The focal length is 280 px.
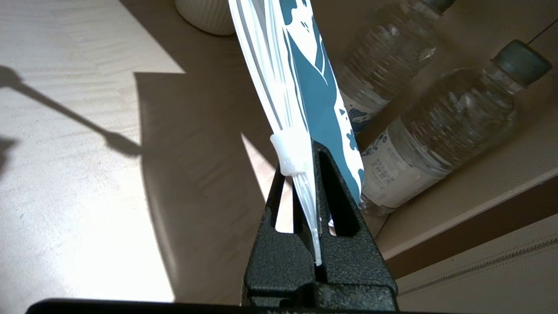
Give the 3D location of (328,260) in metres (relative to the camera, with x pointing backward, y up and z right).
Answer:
(-0.076, -0.028, 0.013)

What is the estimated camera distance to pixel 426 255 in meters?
0.199

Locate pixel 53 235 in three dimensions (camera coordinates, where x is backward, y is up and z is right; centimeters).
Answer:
(-16.9, -4.8, -13.8)

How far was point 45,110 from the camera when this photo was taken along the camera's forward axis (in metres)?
0.211

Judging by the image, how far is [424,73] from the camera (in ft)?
0.968

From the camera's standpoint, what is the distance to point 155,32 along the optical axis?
33.3cm

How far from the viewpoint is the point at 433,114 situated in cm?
22.7

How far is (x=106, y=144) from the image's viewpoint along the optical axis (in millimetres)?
218

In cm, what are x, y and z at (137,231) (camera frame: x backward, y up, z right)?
(-19.2, -5.2, -9.8)

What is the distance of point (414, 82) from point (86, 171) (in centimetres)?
31.8

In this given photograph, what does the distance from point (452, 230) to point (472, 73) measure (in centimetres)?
12.7

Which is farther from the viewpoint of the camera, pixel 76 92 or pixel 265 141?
pixel 265 141

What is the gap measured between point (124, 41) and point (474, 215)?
352mm

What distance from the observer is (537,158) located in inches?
6.42

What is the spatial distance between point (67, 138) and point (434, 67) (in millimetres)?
339

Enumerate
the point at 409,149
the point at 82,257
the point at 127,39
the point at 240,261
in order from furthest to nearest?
1. the point at 127,39
2. the point at 409,149
3. the point at 240,261
4. the point at 82,257

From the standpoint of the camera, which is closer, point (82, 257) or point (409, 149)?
point (82, 257)

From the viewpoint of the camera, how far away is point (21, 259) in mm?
157

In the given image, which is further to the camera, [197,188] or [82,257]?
[197,188]

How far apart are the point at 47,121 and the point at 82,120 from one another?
0.022 metres

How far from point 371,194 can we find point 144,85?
250 mm

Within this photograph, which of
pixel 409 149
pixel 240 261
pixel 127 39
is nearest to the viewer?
pixel 240 261

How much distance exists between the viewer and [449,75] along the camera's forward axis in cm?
23.2
